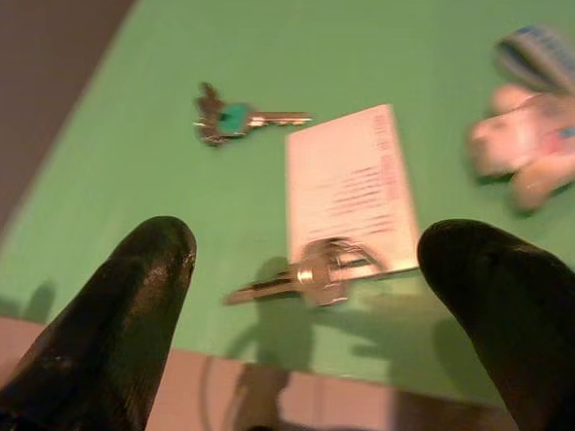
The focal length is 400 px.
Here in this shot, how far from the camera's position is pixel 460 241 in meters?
0.088

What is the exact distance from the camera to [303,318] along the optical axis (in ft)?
0.490

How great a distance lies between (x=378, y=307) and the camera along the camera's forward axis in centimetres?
14.2

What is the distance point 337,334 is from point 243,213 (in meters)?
0.071

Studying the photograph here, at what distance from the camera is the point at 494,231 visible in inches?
3.35

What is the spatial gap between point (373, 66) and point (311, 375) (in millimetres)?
150

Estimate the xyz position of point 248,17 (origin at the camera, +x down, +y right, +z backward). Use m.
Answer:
(-0.133, -0.027, -0.264)

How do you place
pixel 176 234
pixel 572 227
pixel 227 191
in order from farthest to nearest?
pixel 227 191
pixel 572 227
pixel 176 234

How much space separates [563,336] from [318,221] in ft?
0.355

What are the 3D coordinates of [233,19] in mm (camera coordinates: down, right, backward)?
(-134, -37, -268)

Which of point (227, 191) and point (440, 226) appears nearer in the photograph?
point (440, 226)

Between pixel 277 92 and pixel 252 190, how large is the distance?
0.207ft

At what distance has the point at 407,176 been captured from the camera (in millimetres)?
162

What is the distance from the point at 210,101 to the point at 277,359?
150 millimetres

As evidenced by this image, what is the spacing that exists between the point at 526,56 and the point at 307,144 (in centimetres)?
10.0

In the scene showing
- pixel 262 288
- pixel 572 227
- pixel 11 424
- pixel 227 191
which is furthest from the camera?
pixel 227 191

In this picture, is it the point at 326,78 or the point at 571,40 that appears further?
the point at 326,78

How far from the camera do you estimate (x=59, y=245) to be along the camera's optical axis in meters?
0.217

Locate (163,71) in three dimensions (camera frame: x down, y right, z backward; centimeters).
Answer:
(-9.8, -8.4, -26.6)

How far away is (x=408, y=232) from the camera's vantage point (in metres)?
0.147

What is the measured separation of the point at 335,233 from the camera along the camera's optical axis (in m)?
0.158

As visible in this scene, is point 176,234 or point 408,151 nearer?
point 176,234

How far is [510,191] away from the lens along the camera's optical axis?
0.145 meters
